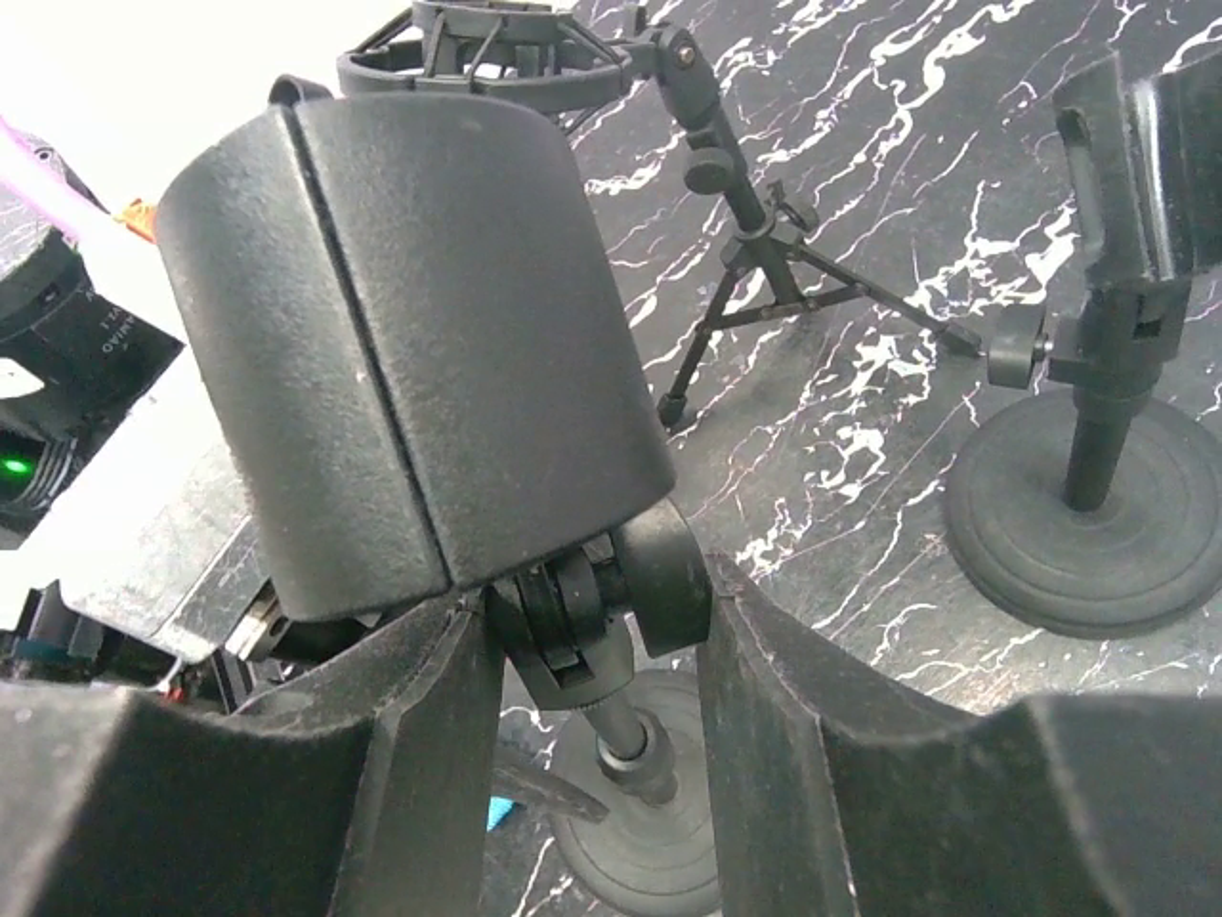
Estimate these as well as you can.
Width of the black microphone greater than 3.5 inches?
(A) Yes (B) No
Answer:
B
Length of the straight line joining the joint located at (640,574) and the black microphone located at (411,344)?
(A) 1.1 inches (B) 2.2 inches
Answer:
B
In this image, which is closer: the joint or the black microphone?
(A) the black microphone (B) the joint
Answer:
A
